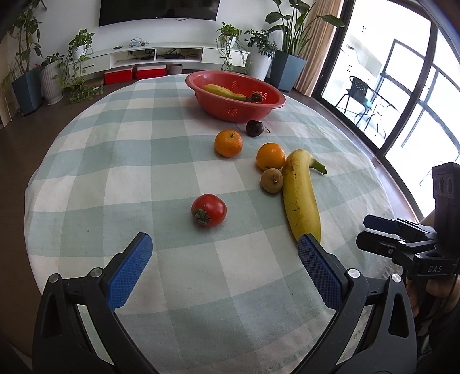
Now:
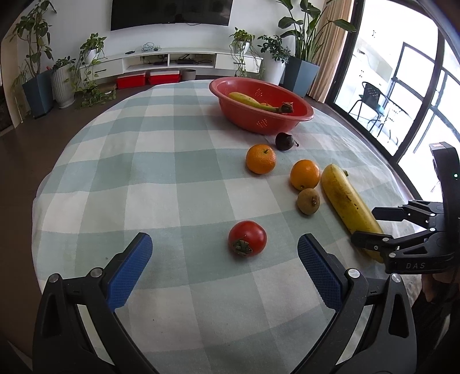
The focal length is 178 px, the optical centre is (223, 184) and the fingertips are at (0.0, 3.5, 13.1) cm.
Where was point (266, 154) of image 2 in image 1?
[232, 138]
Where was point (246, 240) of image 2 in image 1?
[205, 209]
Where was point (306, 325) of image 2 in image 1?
[269, 297]
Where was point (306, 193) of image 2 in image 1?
[267, 172]
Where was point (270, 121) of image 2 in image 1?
[241, 109]
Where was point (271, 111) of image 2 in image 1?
[241, 100]
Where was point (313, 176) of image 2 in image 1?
[277, 158]
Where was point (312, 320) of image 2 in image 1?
[276, 292]
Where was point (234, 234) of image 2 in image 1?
[195, 205]
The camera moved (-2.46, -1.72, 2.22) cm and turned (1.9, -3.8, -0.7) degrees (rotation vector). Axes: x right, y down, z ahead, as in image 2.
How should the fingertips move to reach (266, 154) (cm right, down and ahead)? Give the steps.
Same point in image 1: (232, 138)
Lens distortion: small
Without the rotation = (232, 138) rotated by (-1.9, 3.8, 0.7) degrees = (244, 144)
Shift in x = 244 - 266 = -22 px
Pixels from centre = 244 - 223 = 21 px
Depth = (focal length * move right - pixels from centre * move ahead) / shift = (178 * (-2.46) - 21 * 2.22) / (-22) = (-437.88 - 46.62) / (-22) = -484.5 / (-22) = 22.0 cm
Right of the camera = (x - centre x) * depth / focal length = (266 - 223) * 22.0 / 178 = 5.3 cm
Down from the camera = (y - centre y) * depth / focal length = (154 - 184) * 22.0 / 178 = -3.7 cm
From the fingertips = (right, down, depth) - fingertips = (5.3, -3.7, 22.0) - (0.0, 3.5, 13.1) = (5.3, -7.2, 8.9) cm
Between the fingers? no
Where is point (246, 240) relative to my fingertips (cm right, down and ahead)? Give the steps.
Same point in image 1: (205, 209)
Lens distortion: small
Without the rotation = (205, 209) rotated by (-1.9, 3.8, 0.7) degrees = (216, 215)
Shift in x = 216 - 246 = -30 px
Pixels from centre = 216 - 223 = -7 px
Depth = (focal length * move right - pixels from centre * move ahead) / shift = (178 * (-2.46) - (-7) * 2.22) / (-30) = (-437.88 - (-15.54)) / (-30) = -422.34 / (-30) = 14.1 cm
Right of the camera ~ 1.9 cm
Down from the camera ~ 4.6 cm
From the fingertips = (right, down, depth) - fingertips = (1.9, 4.6, 14.1) - (0.0, 3.5, 13.1) = (1.9, 1.1, 1.0) cm
Between the fingers? maybe
